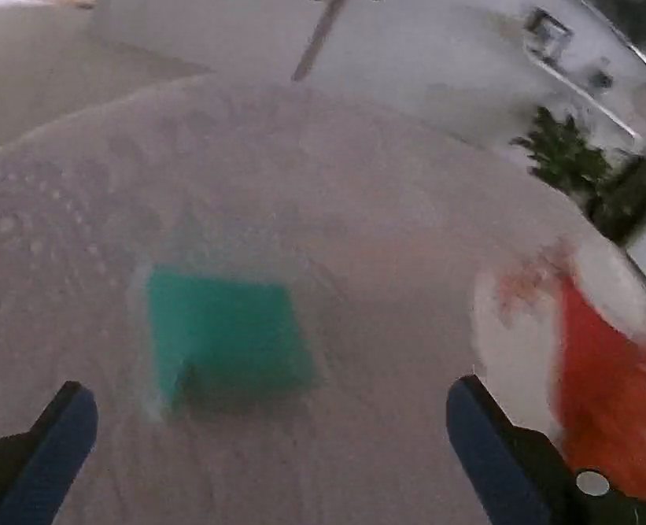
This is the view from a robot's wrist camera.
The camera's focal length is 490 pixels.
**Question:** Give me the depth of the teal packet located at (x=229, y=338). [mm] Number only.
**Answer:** 149

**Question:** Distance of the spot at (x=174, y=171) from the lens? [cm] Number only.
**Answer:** 20.7

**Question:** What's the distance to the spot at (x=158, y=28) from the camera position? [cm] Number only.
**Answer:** 143.8

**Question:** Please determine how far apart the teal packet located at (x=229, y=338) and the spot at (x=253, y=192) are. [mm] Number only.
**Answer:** 92

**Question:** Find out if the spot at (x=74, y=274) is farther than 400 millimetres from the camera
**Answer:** No.

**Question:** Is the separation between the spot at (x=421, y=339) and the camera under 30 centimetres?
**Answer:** Yes.

